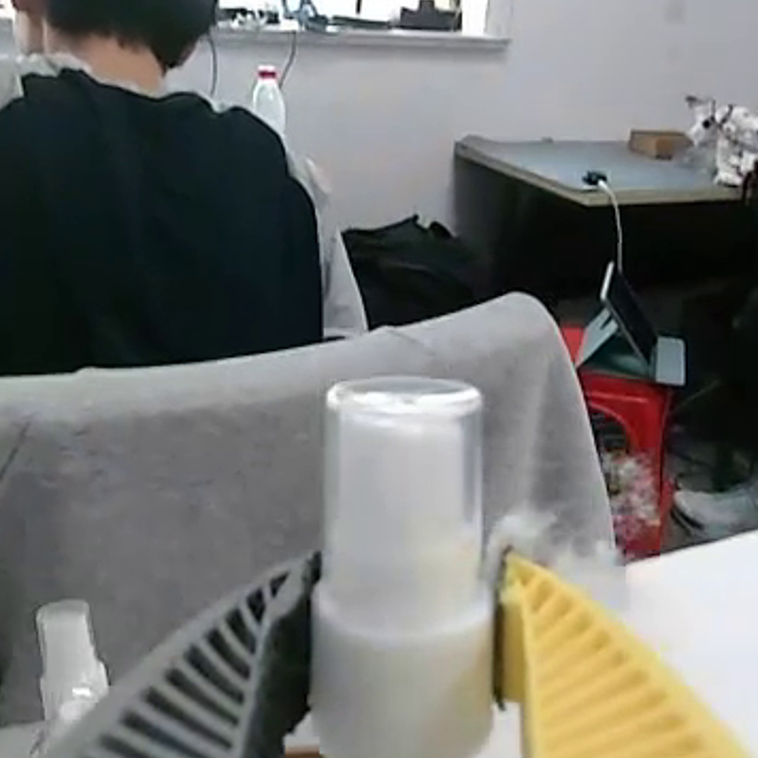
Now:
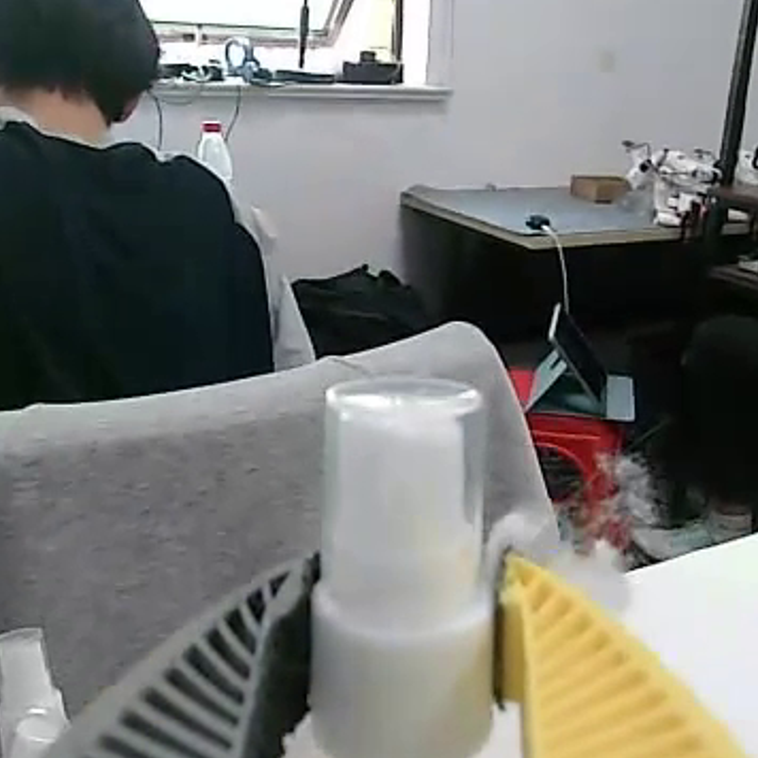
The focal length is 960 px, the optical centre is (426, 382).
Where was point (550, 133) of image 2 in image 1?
[610, 85]
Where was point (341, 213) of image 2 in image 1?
[394, 164]
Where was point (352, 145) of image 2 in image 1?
[407, 94]
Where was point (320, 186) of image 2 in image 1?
[373, 135]
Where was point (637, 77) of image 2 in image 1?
[704, 29]
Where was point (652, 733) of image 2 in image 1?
on the gripper
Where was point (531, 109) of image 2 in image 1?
[592, 60]
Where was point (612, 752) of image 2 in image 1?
on the gripper
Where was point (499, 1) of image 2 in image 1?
out of view
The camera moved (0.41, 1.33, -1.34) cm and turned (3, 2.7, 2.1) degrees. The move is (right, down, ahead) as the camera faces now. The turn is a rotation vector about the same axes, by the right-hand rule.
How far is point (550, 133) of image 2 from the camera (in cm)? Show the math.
In image 1: (610, 85)
Lens distortion: small
With the camera's turn undone = (610, 85) rotated by (-3, -2.7, -2.1) degrees = (551, 136)
Parallax in y = 136 − 133 = 3 px, too small to triangulate
Depth by eye ≈ 286.1 cm
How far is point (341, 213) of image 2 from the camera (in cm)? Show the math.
In image 1: (394, 164)
Lens distortion: small
With the camera's turn undone = (394, 164) rotated by (-3, -2.7, -2.1) degrees = (342, 218)
Parallax in y = 218 − 213 = 5 px, too small to triangulate
Depth by eye ≈ 262.6 cm
